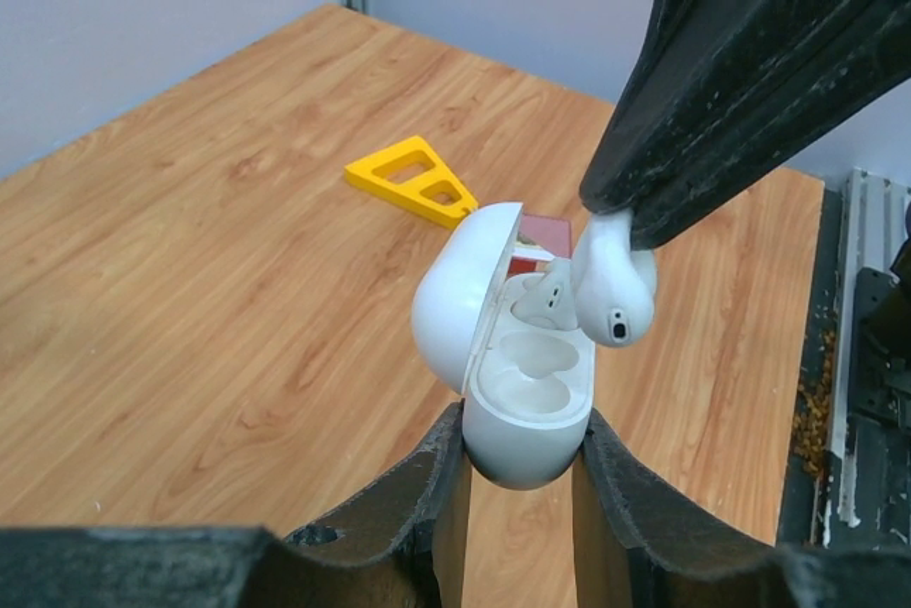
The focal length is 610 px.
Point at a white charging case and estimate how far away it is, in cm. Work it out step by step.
Position in the image: (516, 367)
Edges: (453, 233), (564, 469)
Apparent size = sqrt((564 - 453)^2 + (469 - 233)^2) = 261 px
Physical size: about 5.1 cm
Depth = focal length * physical size / apparent size = 610 * 5.1 / 261 = 11.9 cm
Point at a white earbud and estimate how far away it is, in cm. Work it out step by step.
Position in the image: (612, 268)
Edges: (614, 213), (614, 346)
Apparent size = 346 - 213 = 133 px
Physical size: about 2.1 cm
Depth = focal length * physical size / apparent size = 610 * 2.1 / 133 = 9.6 cm
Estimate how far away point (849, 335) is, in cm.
57.3
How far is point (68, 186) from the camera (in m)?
0.54
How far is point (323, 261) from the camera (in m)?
0.53
